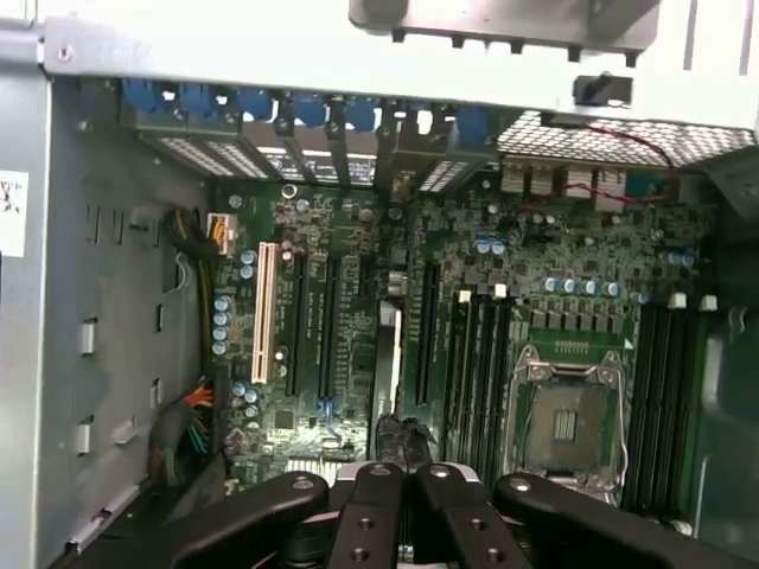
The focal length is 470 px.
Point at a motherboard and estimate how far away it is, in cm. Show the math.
Pixel: (517, 295)
Opposite edges: (213, 330), (639, 335)
Size in pixels = √((639 − 213)² + (335 − 330)²) = 426 px
Actual size ≈ 27.2 cm
Depth = focal length × actual size ÷ size in pixels = 470 × 27.2 ÷ 426 = 30.0 cm
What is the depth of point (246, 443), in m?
0.296
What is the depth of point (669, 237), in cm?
30.1
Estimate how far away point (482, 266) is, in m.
0.297
